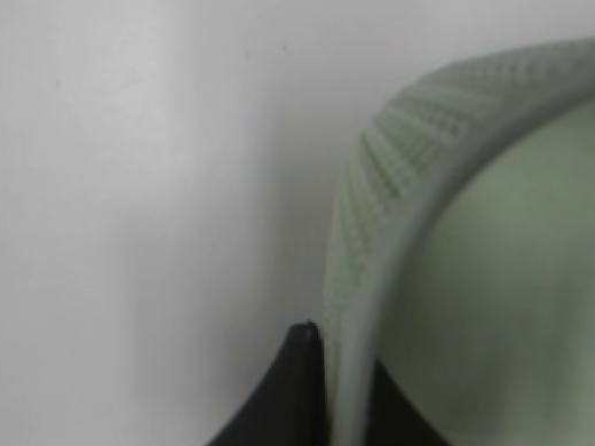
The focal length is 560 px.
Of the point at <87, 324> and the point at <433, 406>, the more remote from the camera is the point at <87, 324>.
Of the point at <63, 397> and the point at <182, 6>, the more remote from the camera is the point at <63, 397>.
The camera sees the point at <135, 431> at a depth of 22 centimetres.
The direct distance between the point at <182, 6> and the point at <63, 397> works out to 15 centimetres.
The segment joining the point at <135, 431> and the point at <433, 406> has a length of 11 centimetres.
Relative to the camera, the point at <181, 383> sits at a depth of 22 centimetres.
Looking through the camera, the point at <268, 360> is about 22 centimetres away.
